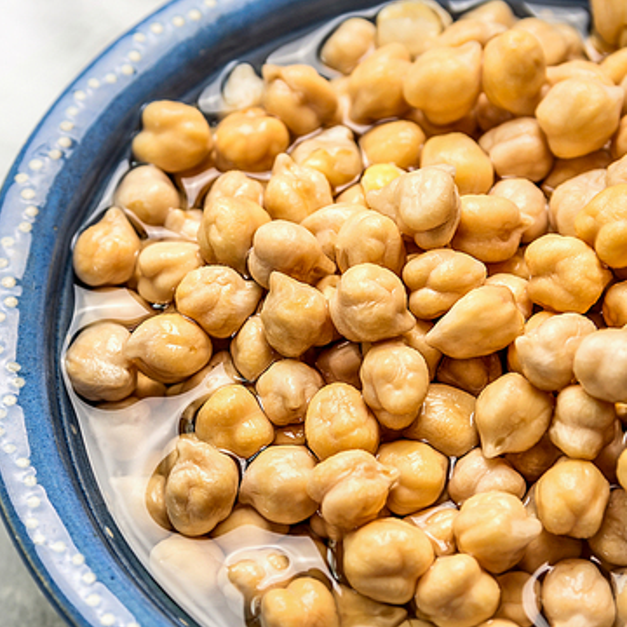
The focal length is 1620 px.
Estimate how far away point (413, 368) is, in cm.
22.9
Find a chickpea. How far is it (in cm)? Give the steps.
Location: (199, 486)
Edges: (194, 535), (204, 443)
Apparent size = sqrt((204 - 194)^2 + (535 - 443)^2) = 93 px
Real size: about 1.3 cm
Depth = focal length * real size / apparent size = 1620 * 1.3 / 93 = 22.6 cm
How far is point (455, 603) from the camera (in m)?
0.224
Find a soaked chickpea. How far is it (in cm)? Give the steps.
Location: (394, 384)
Edges: (391, 340), (397, 429)
Apparent size = sqrt((397 - 391)^2 + (429 - 340)^2) = 89 px
Real size: about 1.3 cm
Depth = focal length * real size / apparent size = 1620 * 1.3 / 89 = 23.7 cm
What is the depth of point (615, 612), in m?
0.226
